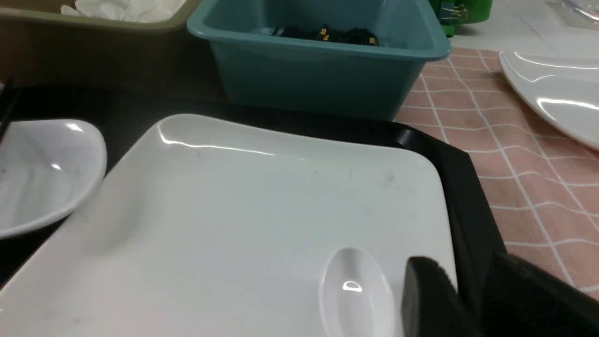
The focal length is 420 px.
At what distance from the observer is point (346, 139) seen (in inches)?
15.40

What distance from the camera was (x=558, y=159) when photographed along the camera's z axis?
0.385 meters

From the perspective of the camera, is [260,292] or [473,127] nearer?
[260,292]

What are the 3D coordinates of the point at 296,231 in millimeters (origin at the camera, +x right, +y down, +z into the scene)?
(-8, 39, 297)

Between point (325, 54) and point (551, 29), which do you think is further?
point (551, 29)

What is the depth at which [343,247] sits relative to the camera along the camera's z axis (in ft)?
0.943

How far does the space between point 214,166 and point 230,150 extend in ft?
0.074

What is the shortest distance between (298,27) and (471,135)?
31.2 centimetres

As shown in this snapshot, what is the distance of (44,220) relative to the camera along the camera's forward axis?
261 mm

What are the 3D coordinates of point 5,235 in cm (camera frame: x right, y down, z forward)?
(-17.9, 3.5, 25.2)

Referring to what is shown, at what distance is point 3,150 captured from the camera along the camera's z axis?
327 millimetres

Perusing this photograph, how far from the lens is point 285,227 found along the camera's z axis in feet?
0.982

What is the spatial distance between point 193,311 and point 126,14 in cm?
34.3

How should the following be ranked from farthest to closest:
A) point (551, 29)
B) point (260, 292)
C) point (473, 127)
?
point (551, 29) → point (473, 127) → point (260, 292)

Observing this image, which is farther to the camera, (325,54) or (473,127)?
(473,127)

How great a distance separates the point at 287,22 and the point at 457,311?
0.583m

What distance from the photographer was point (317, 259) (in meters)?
0.280

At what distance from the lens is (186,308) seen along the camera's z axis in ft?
0.808

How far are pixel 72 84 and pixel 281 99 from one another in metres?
0.208

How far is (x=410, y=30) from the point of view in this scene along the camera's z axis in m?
0.448

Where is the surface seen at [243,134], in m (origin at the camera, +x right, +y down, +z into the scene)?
(-0.055, -0.036, 0.358)

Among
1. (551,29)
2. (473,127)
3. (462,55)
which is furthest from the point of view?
(551,29)

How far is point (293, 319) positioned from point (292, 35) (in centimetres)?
43.4
